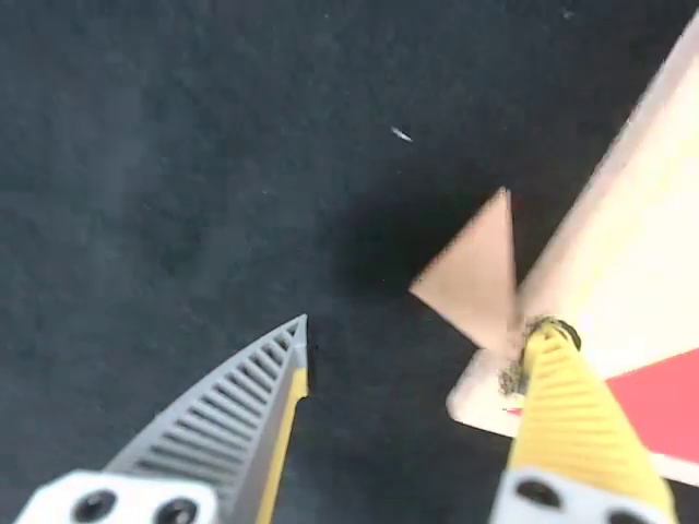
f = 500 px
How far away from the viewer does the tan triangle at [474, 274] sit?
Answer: 12.2 cm
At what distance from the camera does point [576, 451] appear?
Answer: 8.3 cm
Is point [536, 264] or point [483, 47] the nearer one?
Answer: point [483, 47]
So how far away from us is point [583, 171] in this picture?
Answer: 11.7 cm
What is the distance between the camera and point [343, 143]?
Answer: 11.4 cm
